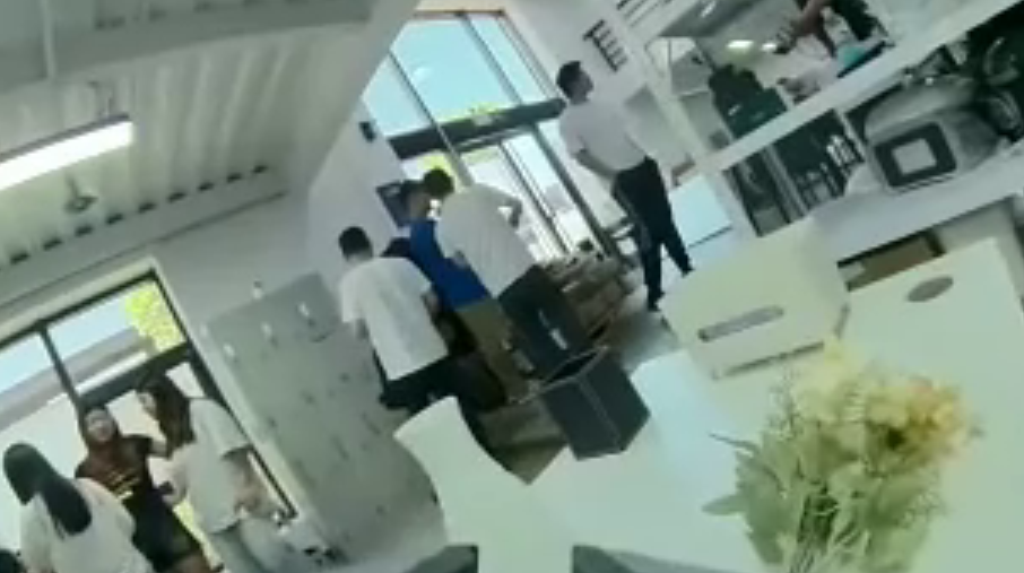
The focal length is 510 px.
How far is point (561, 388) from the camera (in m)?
0.644
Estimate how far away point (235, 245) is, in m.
3.397
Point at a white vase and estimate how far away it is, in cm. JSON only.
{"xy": [493, 513], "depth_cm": 38.3}
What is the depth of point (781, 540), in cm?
28.3
